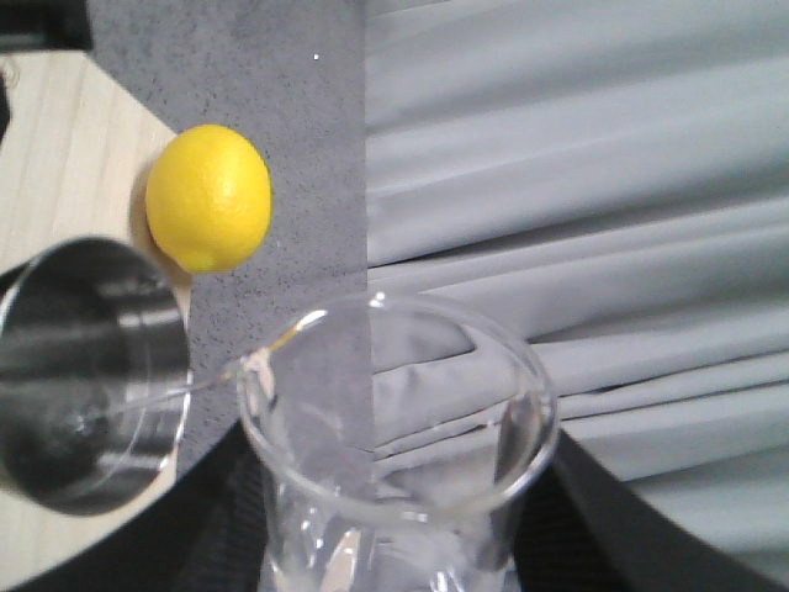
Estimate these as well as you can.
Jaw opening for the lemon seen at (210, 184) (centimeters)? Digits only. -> 6.3
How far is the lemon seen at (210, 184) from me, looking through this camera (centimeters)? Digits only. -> 30.9
